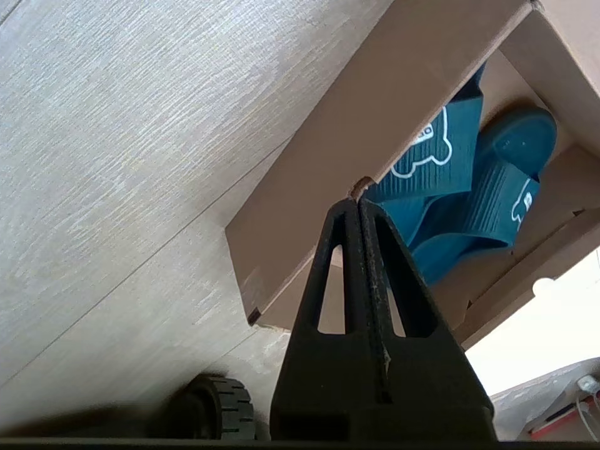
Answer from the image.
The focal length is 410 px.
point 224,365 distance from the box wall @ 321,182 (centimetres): 36
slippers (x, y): 459,182
